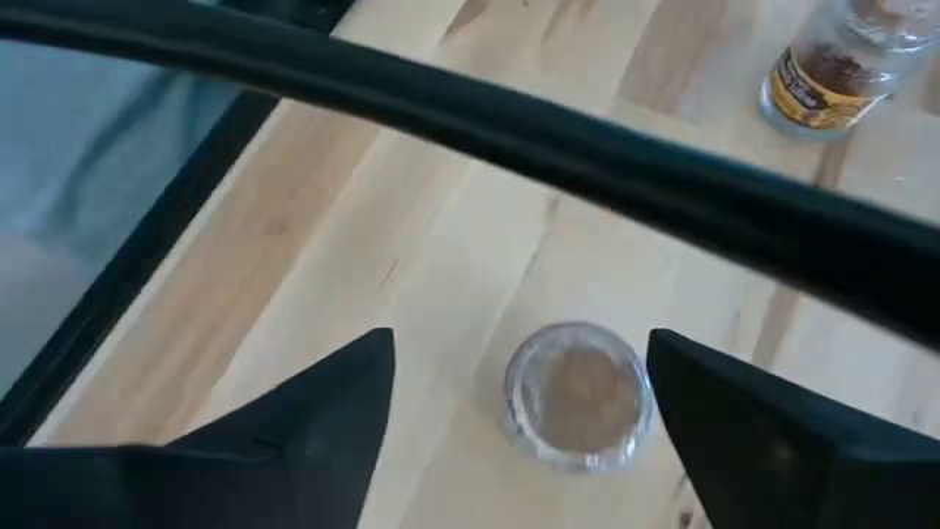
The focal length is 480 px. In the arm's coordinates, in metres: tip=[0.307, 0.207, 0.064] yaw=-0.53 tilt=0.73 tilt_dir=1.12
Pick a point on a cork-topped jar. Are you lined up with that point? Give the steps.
Cork-topped jar: pixel (577, 393)
Spot straight below the gripper: (519, 386)
Gap right in the image ≈ 0.022 m
Gap up in the image ≈ -0.003 m
Image right, in the arm's axes = (cos(yaw), sin(yaw)) = (cos(-0.53), sin(-0.53)) = (0.863, -0.506)
Image up, in the arm's axes = (-sin(yaw), cos(yaw)) = (0.506, 0.863)
Move = gap right · image right + gap up · image up = 0.022 · (0.863, -0.506) + (-0.003) · (0.506, 0.863) = (0.017, -0.014) m
New position = tip + move = (0.307, 0.207) + (0.017, -0.014) = (0.324, 0.193) m
Length of the move = √(0.017² + (-0.014)²) = 0.022 m
Lined up (within 0.02 m)? 0.022 ≥ 0.02, so no
